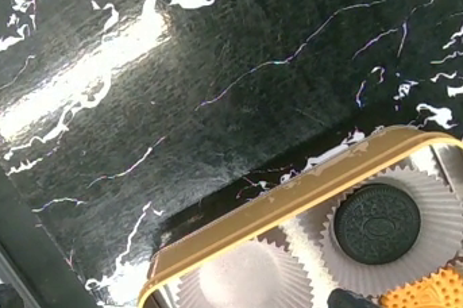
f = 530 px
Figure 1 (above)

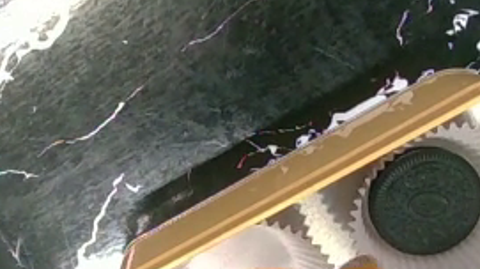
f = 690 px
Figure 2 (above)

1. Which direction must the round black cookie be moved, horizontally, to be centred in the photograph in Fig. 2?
left
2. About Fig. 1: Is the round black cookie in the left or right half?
right
